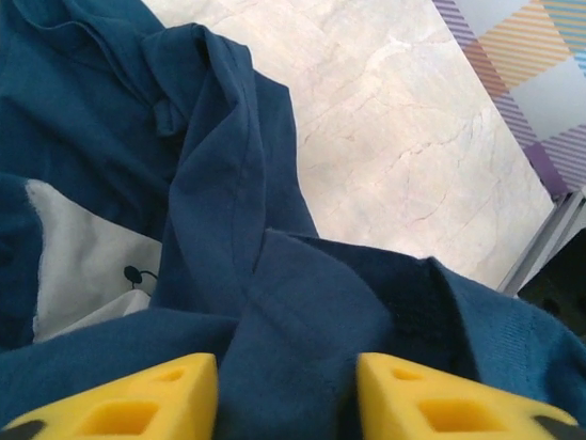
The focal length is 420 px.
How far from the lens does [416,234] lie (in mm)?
417

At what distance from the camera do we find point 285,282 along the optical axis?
0.363 ft

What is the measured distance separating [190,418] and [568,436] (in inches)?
2.28

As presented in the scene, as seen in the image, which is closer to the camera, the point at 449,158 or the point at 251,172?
the point at 251,172

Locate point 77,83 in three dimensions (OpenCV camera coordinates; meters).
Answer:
(-0.141, -0.089, 0.269)

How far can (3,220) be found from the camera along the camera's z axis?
0.731ft

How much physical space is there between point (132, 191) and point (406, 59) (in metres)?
0.354

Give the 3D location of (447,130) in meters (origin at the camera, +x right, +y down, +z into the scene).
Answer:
(0.178, -0.103, 0.485)

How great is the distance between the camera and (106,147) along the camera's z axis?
26.1cm

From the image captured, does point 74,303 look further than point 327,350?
Yes

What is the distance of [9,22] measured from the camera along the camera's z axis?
0.261m

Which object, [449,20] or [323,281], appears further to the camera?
[449,20]

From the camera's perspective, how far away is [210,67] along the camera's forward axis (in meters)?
0.273

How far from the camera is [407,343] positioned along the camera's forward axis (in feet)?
0.345

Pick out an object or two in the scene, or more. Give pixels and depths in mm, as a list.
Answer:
- pale panel [81, 264]: 229 mm

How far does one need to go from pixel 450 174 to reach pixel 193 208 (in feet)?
1.049

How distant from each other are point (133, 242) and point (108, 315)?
4.9 centimetres

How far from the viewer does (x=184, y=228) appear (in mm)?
249
